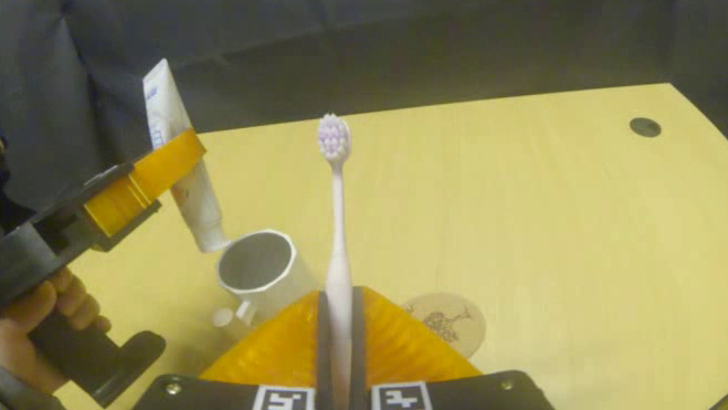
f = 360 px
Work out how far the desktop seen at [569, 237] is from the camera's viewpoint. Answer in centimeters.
34.0 cm
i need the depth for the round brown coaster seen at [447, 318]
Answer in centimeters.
30.8 cm
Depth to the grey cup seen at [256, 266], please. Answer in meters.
0.324 m
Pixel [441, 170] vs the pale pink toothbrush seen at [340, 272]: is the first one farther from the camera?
yes
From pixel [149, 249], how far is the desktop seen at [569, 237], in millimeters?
568 mm
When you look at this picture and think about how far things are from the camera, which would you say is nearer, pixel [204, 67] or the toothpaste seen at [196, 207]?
the toothpaste seen at [196, 207]
